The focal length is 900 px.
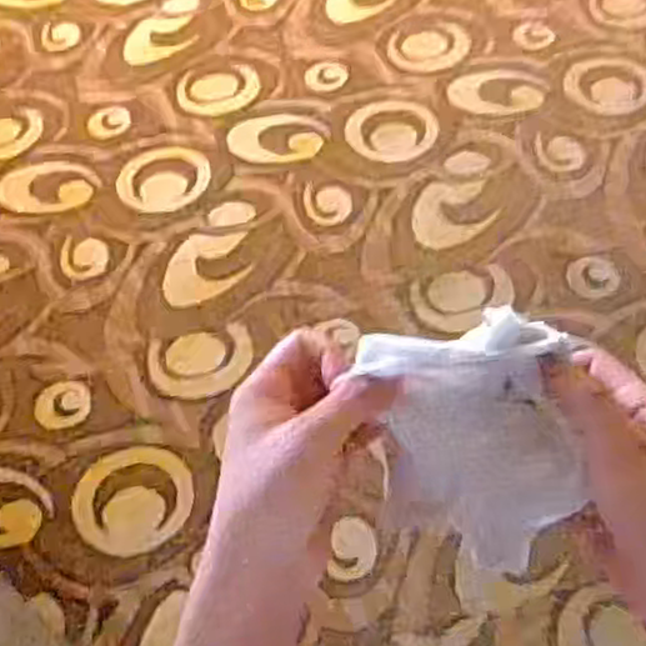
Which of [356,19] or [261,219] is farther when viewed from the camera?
[356,19]

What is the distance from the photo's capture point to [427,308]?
75.60 inches

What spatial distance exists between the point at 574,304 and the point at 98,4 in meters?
1.59

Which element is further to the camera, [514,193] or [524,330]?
[514,193]

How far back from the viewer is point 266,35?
93.34 inches

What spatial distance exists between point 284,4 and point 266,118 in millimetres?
463

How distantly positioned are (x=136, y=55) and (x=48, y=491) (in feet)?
4.05

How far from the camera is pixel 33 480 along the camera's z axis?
1.67 metres

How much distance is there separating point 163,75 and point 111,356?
84.8 centimetres

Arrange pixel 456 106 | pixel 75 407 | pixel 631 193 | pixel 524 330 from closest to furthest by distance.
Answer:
pixel 524 330 < pixel 75 407 < pixel 631 193 < pixel 456 106

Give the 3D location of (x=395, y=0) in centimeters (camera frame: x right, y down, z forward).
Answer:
(20.0, -88.8, 246.9)

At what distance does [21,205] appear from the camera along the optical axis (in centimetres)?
210.0

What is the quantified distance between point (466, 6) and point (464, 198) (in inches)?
28.13

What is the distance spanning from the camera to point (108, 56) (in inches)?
93.35

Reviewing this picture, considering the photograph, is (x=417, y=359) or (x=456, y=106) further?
(x=456, y=106)

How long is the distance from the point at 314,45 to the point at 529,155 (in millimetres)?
645

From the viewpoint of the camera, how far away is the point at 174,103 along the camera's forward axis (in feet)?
7.39

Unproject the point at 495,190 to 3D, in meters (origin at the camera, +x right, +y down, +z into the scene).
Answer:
(0.388, -0.298, 2.025)

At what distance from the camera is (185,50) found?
7.729ft

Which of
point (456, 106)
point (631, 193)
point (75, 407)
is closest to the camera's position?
point (75, 407)

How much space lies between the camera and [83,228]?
2.02 meters

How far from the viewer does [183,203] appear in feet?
6.79

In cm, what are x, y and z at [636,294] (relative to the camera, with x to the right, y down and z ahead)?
(63.9, -5.9, 183.7)
